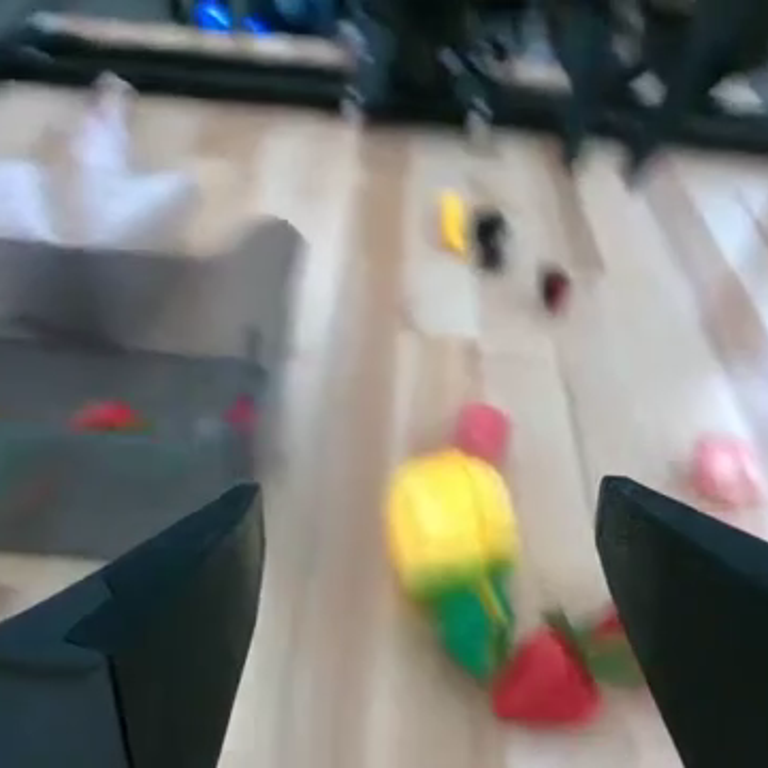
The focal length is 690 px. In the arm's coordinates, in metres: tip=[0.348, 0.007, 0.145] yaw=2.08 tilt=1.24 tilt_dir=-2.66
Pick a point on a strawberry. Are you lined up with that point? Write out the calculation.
Strawberry: at (549, 696)
Going straight down, the gripper lands: below the picture
Error right in the picture ≈ 0.062 m
Error up in the picture ≈ 0.039 m
Picture right, in the arm's axes = (cos(yaw), sin(yaw)) = (cos(2.08), sin(2.08)) = (-0.487, 0.873)
Picture up, in the arm's axes = (-sin(yaw), cos(yaw)) = (-0.873, -0.487)
Move = error right × picture right + error up × picture up = 0.062 × (-0.487, 0.873) + 0.039 × (-0.873, -0.487) = (-0.064, 0.035) m
New position = tip + move = (0.348, 0.007) + (-0.064, 0.035) = (0.284, 0.042) m
Distance to move = √((-0.064)² + 0.035²) = 0.073 m
Lined up (within 0.02 m)? 0.073 ≥ 0.02, so no
